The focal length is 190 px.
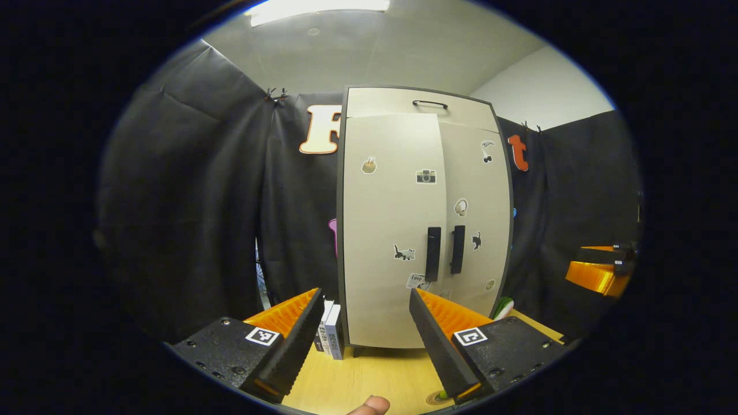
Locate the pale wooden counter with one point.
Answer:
[369,374]

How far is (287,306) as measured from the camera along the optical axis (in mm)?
103

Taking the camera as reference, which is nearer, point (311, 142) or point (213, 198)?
point (213, 198)

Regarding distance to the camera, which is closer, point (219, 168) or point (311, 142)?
point (219, 168)

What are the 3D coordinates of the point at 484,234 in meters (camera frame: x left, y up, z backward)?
(-0.296, -0.068, -0.401)

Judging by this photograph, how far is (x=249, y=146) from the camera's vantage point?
0.618m

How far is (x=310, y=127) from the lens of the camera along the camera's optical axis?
0.767m

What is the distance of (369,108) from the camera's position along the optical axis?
1.515 feet

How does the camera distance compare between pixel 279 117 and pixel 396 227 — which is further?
pixel 279 117

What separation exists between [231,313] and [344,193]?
666mm

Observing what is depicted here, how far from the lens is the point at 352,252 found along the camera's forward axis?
16.89 inches

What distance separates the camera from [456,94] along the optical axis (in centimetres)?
45.8

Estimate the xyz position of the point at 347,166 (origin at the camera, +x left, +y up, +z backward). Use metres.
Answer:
(0.050, 0.123, -0.433)

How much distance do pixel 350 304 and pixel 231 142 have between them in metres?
0.755

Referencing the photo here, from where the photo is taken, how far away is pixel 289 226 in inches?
30.81

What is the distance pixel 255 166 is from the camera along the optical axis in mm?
665

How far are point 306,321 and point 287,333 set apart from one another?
0.021 m

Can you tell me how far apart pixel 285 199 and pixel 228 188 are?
0.286 meters
